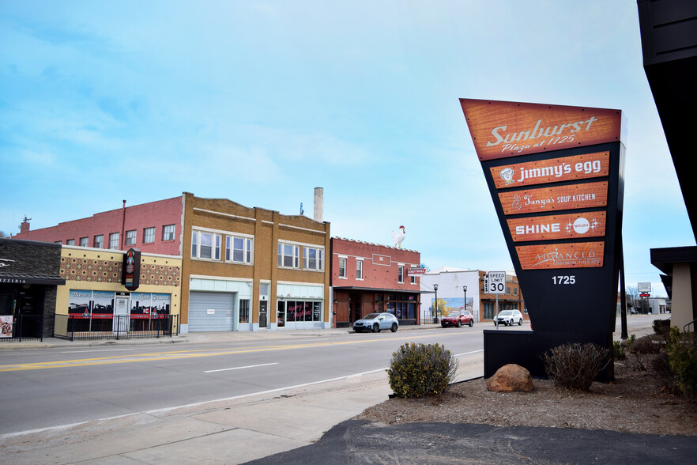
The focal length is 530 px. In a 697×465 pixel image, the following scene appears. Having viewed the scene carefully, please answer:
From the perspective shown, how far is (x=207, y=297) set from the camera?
115ft

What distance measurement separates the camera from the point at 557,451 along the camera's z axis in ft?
18.2

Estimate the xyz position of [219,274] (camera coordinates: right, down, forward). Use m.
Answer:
(-8.74, 2.81, 35.56)

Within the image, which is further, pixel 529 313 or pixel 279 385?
pixel 279 385

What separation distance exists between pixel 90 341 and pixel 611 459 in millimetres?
25109

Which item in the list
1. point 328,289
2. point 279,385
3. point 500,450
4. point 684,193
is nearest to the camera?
point 500,450

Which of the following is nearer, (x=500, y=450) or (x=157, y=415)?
(x=500, y=450)

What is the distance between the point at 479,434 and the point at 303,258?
36.6 m

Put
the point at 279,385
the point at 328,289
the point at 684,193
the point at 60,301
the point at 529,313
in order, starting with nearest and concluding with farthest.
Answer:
the point at 684,193 < the point at 529,313 < the point at 279,385 < the point at 60,301 < the point at 328,289

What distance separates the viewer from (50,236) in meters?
48.3

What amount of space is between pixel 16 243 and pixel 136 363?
1376 centimetres

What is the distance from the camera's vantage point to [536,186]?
1095cm

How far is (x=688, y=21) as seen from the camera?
4645 mm

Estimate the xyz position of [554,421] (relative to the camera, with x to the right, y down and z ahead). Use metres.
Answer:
(2.66, 2.44, 6.80)

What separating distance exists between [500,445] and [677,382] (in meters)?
3.89

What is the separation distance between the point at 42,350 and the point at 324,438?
737 inches

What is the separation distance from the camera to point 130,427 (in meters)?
8.24

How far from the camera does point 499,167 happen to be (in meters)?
11.4

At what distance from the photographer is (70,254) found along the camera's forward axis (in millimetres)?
27672

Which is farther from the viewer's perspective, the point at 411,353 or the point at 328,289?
the point at 328,289

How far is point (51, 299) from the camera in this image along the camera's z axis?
26594 millimetres

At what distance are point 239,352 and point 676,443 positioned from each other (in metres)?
17.0

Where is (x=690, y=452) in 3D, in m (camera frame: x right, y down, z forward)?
(3.37, 2.17, 5.18)
